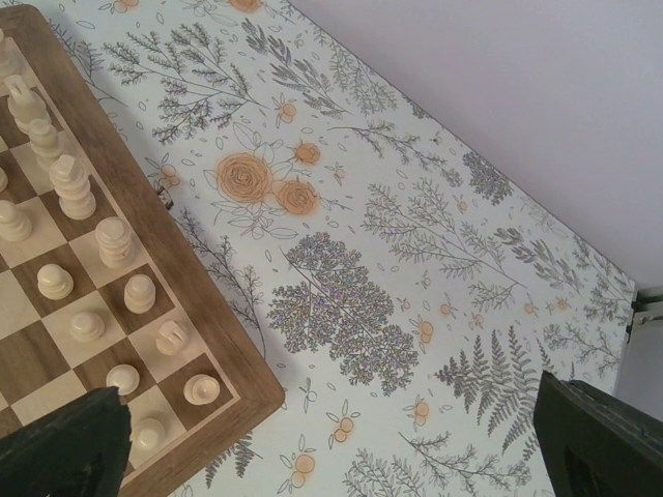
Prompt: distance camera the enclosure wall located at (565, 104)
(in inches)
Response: About 13.4 inches

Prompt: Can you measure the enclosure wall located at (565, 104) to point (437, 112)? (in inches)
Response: About 4.2 inches

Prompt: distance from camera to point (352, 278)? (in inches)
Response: About 13.0 inches

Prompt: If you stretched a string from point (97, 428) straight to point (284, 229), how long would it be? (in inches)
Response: About 9.5 inches

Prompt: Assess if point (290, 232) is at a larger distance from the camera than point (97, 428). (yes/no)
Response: Yes

